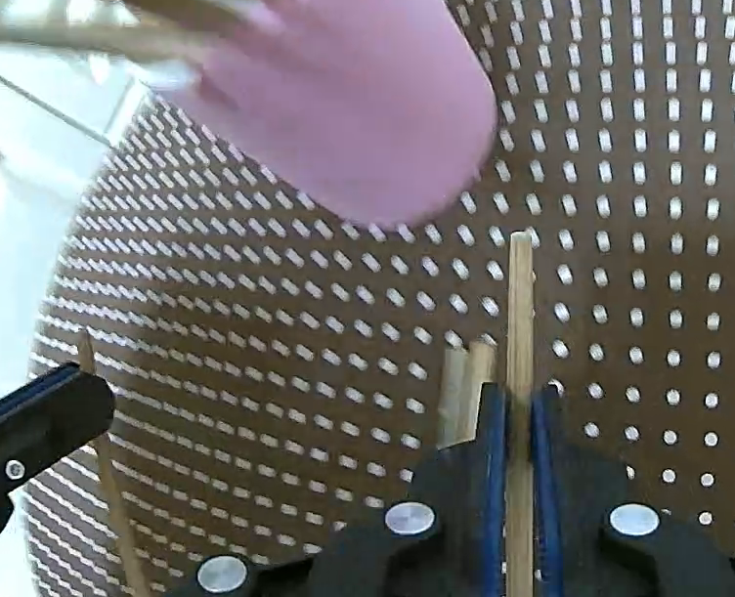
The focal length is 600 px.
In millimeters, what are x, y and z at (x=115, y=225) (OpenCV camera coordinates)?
(-139, -36, 307)

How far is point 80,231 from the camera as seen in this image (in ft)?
1.071

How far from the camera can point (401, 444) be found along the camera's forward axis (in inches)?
7.80

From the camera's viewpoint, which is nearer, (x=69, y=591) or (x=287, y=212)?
(x=287, y=212)

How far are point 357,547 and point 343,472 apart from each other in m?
0.131

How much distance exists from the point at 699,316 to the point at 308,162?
0.125 meters

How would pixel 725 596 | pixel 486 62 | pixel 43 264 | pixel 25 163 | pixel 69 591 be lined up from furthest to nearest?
pixel 43 264 > pixel 25 163 > pixel 69 591 > pixel 486 62 > pixel 725 596

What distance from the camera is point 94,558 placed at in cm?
26.7

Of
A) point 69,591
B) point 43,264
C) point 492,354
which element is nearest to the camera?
point 492,354

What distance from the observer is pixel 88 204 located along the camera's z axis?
1.078ft

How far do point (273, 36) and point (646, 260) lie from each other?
12.6 cm

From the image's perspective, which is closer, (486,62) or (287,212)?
(486,62)

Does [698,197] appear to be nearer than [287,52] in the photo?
No

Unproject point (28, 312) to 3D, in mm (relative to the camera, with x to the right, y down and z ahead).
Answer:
(-401, 23, 626)

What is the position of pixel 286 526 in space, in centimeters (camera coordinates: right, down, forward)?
(-3.3, 8.4, 21.4)

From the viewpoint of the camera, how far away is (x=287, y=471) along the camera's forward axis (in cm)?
21.8

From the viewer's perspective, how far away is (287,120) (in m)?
0.152

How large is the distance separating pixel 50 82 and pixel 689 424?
657 mm

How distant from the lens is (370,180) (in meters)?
0.188

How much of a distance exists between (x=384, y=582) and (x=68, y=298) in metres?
0.302

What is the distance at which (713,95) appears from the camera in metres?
0.169

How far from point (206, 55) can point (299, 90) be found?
1.09 inches

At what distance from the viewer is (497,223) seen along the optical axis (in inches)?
7.78
